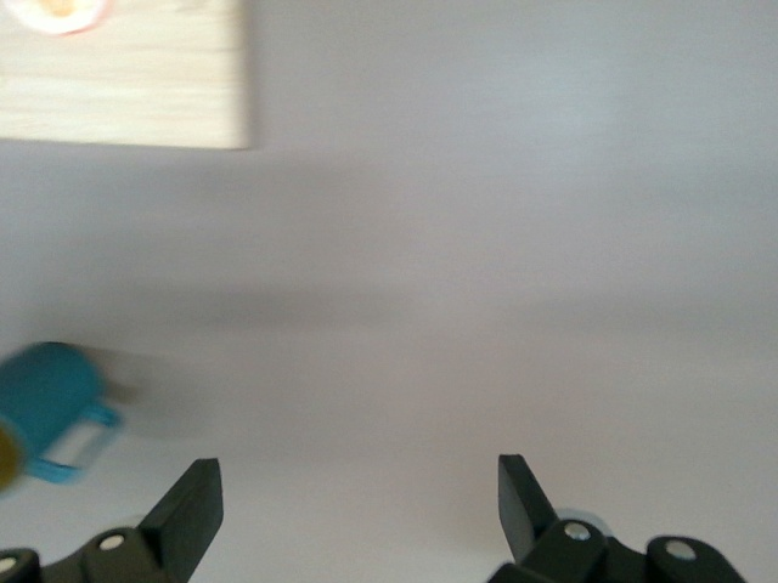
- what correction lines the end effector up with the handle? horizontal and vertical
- Left 0.235 metres / down 0.093 metres.
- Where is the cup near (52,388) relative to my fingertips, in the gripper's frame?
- Left 0.240 metres / down 0.032 metres / forward 0.183 metres.
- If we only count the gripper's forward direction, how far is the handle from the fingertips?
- 0.171 metres.
